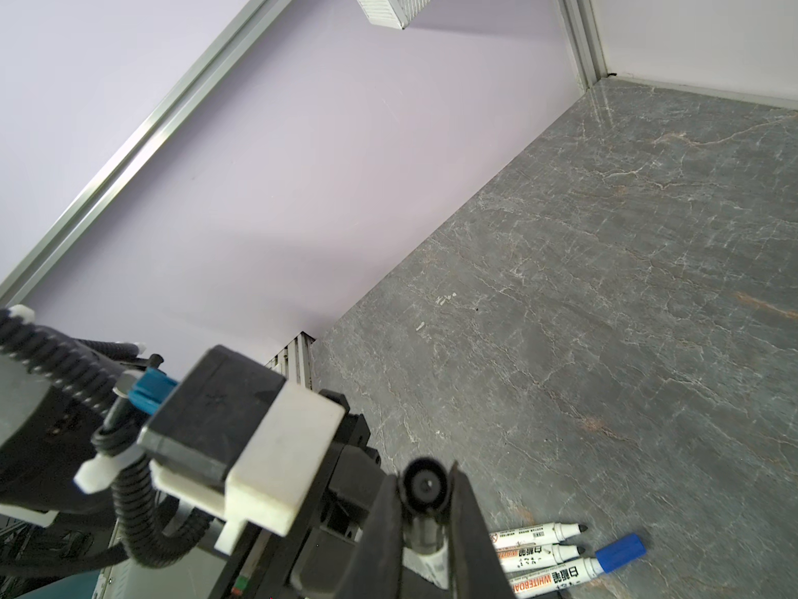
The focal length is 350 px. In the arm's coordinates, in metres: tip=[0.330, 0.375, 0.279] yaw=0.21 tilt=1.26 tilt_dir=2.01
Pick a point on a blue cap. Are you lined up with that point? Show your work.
Blue cap: pixel (619, 553)
Where the gripper would land if lowered straight down: (617, 572)
Offset right in the picture ≈ 0.006 m
Offset up in the picture ≈ 0.010 m
Picture right, in the arm's axes = (cos(yaw), sin(yaw)) = (cos(0.21), sin(0.21)) = (0.978, 0.208)
Picture up, in the arm's axes = (-sin(yaw), cos(yaw)) = (-0.208, 0.978)
Move = offset right × picture right + offset up × picture up = 0.006 × (0.978, 0.208) + 0.010 × (-0.208, 0.978) = (0.004, 0.011) m
Target = tip + move = (0.330, 0.375) + (0.004, 0.011) = (0.334, 0.386) m
Distance to move = √(0.004² + 0.011²) = 0.012 m
Lined up (within 0.02 m)? 0.012 < 0.02, so yes
